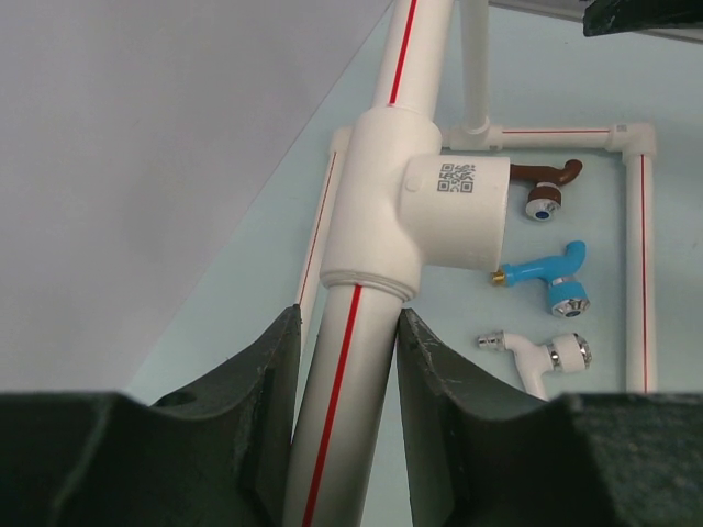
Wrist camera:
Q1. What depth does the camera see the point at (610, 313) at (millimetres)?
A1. Around 460 millimetres

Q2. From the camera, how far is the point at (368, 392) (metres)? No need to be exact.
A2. Around 0.13 metres

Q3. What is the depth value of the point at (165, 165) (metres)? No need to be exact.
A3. Around 0.50 metres

